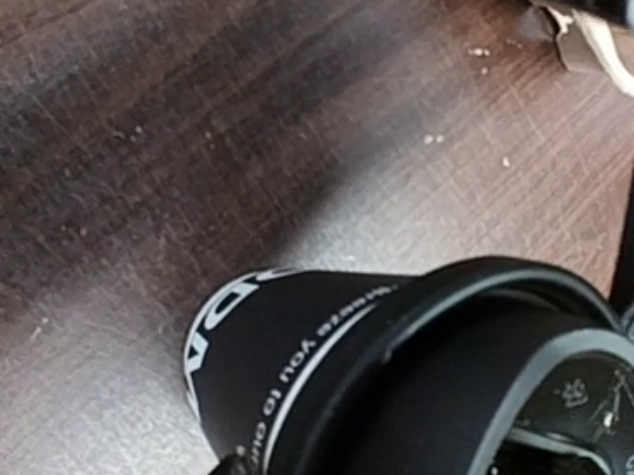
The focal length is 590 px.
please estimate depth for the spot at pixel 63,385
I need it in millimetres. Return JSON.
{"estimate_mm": 167}

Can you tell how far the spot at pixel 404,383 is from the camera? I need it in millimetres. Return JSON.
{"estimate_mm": 87}

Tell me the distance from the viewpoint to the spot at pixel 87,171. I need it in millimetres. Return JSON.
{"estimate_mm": 168}

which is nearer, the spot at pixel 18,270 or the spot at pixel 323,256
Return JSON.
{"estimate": "spot at pixel 18,270"}

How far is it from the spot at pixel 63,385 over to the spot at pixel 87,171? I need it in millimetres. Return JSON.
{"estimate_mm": 65}

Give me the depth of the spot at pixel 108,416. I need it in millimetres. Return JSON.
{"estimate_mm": 173}

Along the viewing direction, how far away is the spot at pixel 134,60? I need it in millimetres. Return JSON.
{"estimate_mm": 172}

